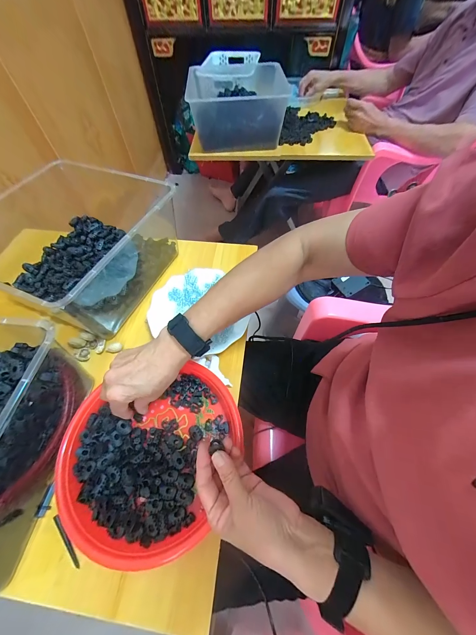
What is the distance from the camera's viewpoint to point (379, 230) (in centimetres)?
23.1

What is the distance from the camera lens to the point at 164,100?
4.379 ft

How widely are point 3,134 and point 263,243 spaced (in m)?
0.990

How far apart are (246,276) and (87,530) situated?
0.358 m

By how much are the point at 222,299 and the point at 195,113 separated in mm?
741

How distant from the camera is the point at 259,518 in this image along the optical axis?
0.229 m

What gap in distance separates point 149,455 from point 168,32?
1.675 metres

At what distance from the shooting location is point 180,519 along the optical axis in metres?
0.292

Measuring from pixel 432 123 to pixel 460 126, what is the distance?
0.085 metres

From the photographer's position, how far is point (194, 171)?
1.660 metres

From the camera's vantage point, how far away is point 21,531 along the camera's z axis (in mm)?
296

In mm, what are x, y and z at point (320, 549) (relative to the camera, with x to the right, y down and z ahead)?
(77, 218, 225)

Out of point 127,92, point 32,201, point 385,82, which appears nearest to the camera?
point 32,201

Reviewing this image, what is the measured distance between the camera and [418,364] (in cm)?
22.5

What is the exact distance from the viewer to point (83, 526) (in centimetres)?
28.7

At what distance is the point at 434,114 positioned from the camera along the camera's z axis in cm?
79.2

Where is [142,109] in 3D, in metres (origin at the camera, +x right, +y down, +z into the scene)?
(-0.509, -1.105, 1.273)

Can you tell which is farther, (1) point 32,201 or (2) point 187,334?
(1) point 32,201

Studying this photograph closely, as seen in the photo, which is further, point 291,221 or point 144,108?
point 144,108

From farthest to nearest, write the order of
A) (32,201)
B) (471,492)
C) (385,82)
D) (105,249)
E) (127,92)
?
1. (127,92)
2. (385,82)
3. (32,201)
4. (105,249)
5. (471,492)

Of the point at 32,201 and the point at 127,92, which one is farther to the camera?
the point at 127,92

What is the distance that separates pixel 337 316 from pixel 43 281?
1.913ft

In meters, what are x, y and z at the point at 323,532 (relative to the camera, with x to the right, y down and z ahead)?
(0.085, 0.215, 0.240)
